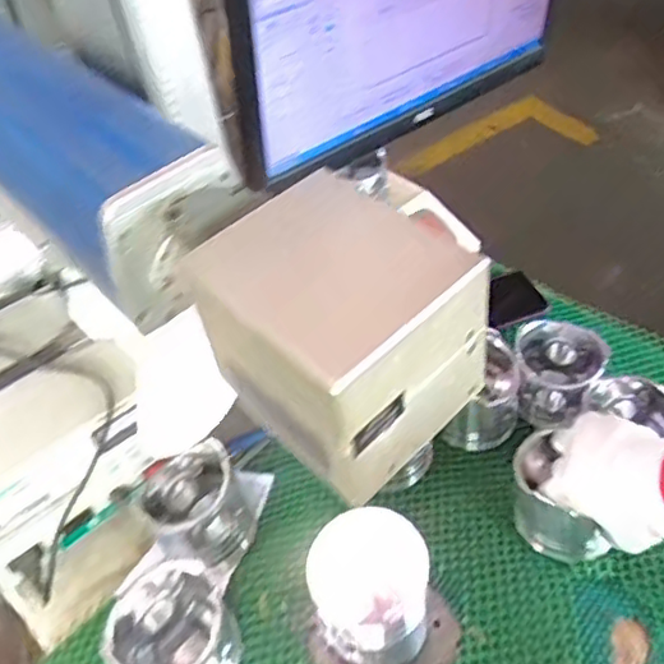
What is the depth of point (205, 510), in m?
0.646
